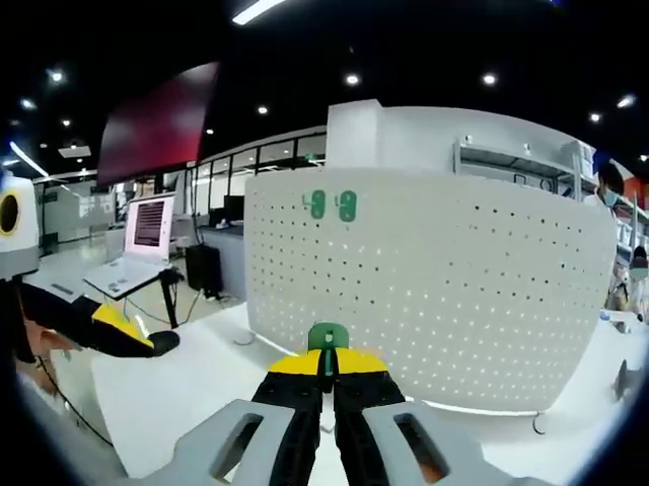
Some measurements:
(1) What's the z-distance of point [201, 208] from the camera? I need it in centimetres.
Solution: It's roughly 483.1 cm from the lens.
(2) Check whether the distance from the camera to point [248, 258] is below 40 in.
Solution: yep
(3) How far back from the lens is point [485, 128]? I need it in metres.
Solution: It's 1.805 m away.
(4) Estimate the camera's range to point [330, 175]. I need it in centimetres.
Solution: The camera is 31.4 cm from point [330, 175].
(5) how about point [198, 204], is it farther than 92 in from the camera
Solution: yep
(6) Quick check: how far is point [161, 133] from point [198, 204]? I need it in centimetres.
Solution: The distance is about 544.1 cm.
